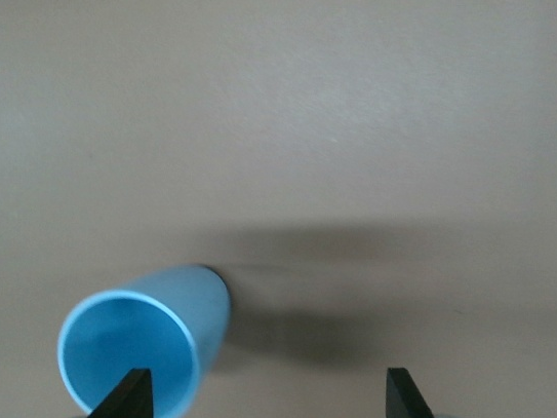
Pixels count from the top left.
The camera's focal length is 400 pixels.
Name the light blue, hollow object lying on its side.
a plastic cup

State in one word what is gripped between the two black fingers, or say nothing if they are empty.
nothing

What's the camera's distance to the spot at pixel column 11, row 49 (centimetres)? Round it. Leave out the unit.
29

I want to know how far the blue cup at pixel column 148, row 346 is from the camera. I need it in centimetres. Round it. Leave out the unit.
27

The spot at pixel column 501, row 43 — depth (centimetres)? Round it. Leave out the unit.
24

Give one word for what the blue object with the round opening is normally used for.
drinking

